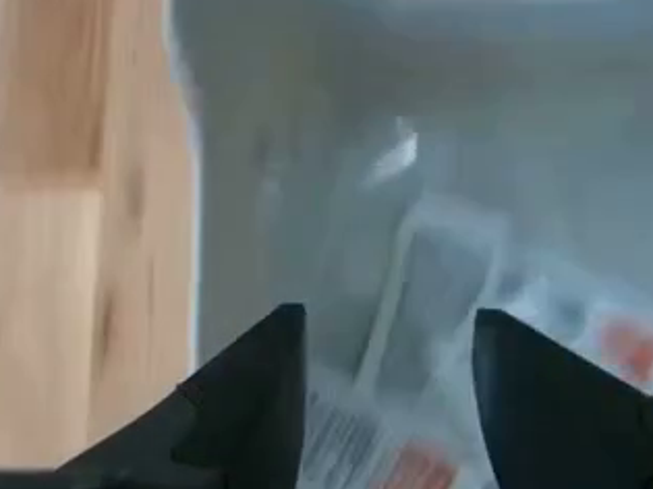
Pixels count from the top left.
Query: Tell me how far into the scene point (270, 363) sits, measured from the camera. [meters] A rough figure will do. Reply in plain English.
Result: From where the picture was taken, point (270, 363) is about 0.08 meters away.
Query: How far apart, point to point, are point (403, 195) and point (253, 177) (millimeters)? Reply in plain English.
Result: The direct distance between point (403, 195) and point (253, 177) works out to 42 millimeters.
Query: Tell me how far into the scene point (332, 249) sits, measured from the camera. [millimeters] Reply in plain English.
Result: The depth of point (332, 249) is 188 millimeters.
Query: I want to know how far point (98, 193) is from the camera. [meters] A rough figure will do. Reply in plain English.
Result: The estimated depth of point (98, 193) from the camera is 0.20 meters.
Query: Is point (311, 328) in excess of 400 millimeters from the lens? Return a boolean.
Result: False
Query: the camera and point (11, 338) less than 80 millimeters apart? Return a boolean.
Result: False
